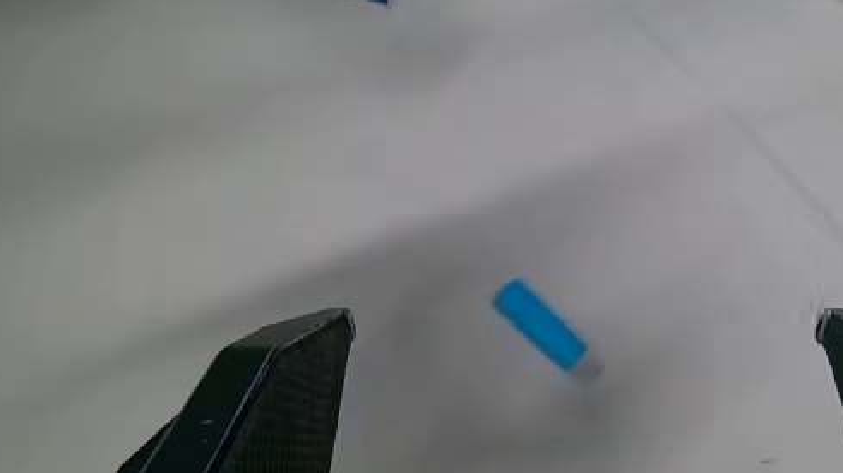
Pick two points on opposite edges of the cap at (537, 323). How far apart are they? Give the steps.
Actual span: about 4.2 cm
Endpoints: (501, 288), (591, 374)
Span in pixels = sqrt((591 - 501)^2 + (374 - 288)^2) = 124 px
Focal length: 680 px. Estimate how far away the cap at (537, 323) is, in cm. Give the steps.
Depth = focal length * actual span / span in pixels = 680 * 4.2 / 124 = 23.0 cm
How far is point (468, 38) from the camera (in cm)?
30.7
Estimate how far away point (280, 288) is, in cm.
21.4
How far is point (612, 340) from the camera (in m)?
0.235
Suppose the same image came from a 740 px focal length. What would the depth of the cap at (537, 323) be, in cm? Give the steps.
Depth = focal length * actual span / span in pixels = 740 * 4.2 / 124 = 25.1 cm
